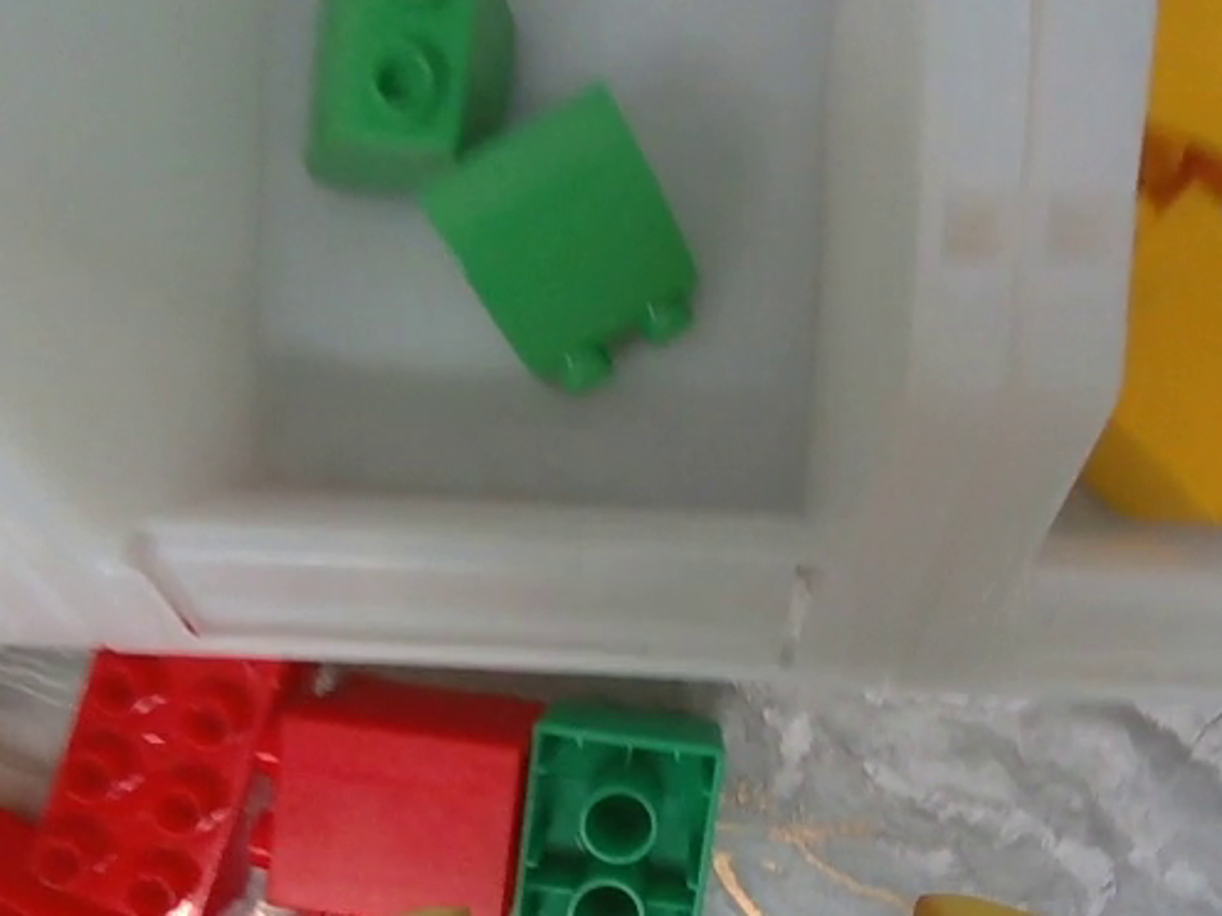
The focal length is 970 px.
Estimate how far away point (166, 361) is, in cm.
14.1
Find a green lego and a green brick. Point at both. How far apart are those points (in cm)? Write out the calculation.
Green lego: at (623, 783), depth ≈ 15.6 cm
Green brick: at (415, 65), depth ≈ 14.0 cm
Offset across the image ≈ 11.2 cm
Depth offset = 15.6 - 14.0 = 1.6 cm
Distance = sqrt(offset across the image^2 + depth offset^2) = sqrt(11.2^2 + 1.6^2) = 11.3 cm
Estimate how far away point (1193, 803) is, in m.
0.181
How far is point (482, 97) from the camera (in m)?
0.151
